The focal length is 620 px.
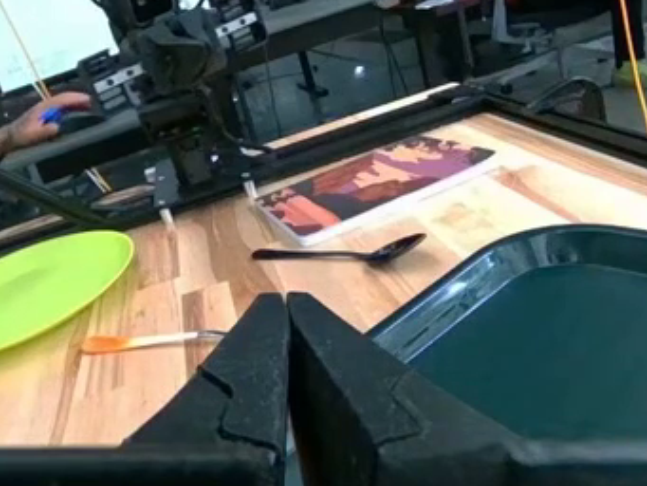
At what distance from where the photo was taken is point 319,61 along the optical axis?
3.444 metres

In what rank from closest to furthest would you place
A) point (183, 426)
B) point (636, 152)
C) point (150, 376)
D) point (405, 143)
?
point (183, 426) → point (150, 376) → point (636, 152) → point (405, 143)

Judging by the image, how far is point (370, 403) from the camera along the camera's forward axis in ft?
0.228

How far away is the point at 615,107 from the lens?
3.126m

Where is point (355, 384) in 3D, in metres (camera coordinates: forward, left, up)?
(0.074, -0.003, -0.016)

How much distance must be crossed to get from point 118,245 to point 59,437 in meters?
0.294

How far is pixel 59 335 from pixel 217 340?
172 millimetres

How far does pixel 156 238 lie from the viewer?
696 mm

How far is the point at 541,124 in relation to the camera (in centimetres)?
70.2

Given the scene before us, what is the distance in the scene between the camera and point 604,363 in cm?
35.7

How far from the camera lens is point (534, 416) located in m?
0.332

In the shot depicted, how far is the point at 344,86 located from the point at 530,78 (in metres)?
1.076

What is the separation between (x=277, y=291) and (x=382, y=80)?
10.175ft

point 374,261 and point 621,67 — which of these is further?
point 621,67

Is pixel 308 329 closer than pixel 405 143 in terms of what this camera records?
Yes

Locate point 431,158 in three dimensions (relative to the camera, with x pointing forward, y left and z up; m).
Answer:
(0.686, -0.113, 0.092)

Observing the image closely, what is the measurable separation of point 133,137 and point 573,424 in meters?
0.944

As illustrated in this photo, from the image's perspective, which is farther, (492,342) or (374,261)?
(374,261)

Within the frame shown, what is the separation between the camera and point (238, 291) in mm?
531

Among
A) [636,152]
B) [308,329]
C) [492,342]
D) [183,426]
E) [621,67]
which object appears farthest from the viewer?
[621,67]

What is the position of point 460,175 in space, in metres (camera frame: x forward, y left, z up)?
(0.628, -0.131, 0.067)

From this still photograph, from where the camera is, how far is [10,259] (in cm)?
69.9

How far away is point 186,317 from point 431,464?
474 millimetres
